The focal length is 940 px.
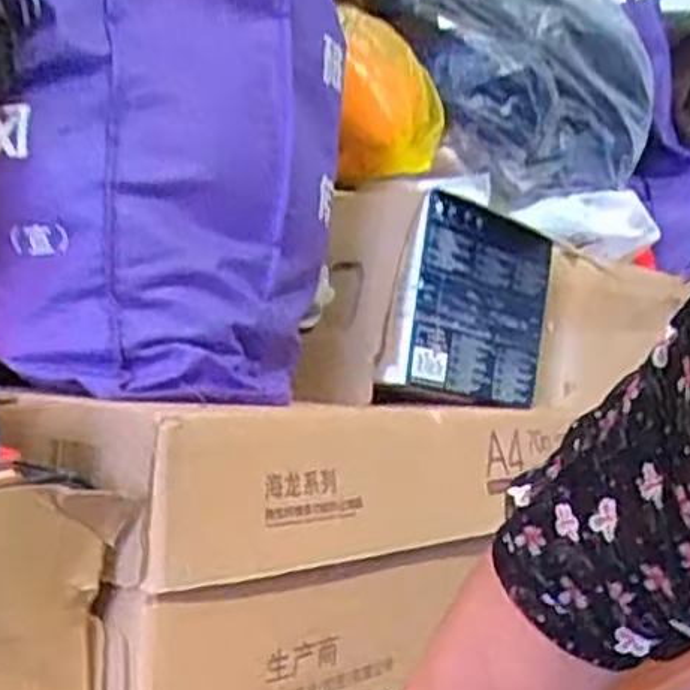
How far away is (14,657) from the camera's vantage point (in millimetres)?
397

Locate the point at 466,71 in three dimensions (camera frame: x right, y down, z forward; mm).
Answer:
(98, -221, 781)

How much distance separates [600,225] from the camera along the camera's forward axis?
33.17 inches

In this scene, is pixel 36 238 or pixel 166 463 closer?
pixel 166 463

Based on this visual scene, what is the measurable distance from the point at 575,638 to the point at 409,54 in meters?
0.53

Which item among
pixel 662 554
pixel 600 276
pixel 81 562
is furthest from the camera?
pixel 600 276

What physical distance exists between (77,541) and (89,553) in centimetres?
1.1

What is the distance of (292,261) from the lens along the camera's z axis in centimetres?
57.5

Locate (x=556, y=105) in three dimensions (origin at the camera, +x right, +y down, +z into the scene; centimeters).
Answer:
(17.8, -20.2, 81.5)

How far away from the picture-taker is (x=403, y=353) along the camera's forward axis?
660 mm

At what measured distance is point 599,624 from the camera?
36.4 centimetres

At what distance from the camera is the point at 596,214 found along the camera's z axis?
0.84 metres

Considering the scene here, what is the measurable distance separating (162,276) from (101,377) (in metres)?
0.06

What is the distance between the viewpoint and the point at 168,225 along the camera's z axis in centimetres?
51.3

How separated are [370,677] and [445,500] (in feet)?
0.40

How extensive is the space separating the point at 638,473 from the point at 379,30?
512mm

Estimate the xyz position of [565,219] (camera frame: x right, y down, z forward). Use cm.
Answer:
(18.9, -10.8, 82.5)

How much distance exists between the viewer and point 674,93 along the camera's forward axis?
0.99 m

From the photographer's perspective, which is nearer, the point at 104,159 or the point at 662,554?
the point at 662,554

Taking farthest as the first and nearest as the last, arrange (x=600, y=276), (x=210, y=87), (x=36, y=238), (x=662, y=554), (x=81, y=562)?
(x=600, y=276)
(x=210, y=87)
(x=36, y=238)
(x=81, y=562)
(x=662, y=554)

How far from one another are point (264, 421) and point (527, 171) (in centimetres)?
42.6

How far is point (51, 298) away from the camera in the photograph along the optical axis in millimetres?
503

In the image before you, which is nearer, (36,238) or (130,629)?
(130,629)
